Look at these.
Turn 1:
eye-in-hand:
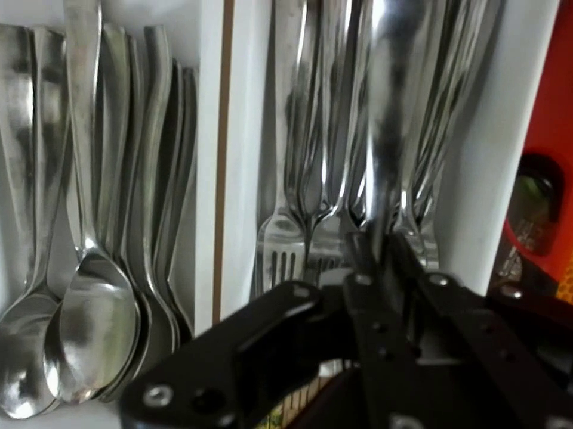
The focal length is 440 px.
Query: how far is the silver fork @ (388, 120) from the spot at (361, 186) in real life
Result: 37mm
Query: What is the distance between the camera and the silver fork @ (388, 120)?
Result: 212mm
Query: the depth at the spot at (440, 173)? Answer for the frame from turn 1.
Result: 225mm
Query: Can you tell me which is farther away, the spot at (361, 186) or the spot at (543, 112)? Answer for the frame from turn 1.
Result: the spot at (361, 186)
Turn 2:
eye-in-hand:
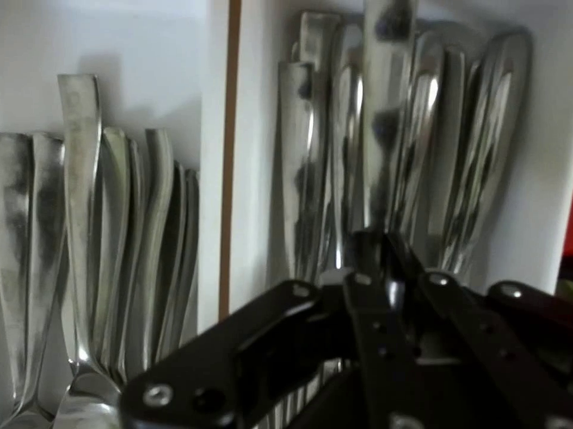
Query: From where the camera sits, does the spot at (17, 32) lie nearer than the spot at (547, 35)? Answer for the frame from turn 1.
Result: no
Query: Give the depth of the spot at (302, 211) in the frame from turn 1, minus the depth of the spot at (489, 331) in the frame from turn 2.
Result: 135mm
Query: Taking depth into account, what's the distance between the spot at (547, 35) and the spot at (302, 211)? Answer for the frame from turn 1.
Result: 130mm
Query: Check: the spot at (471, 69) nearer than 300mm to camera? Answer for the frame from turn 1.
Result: yes
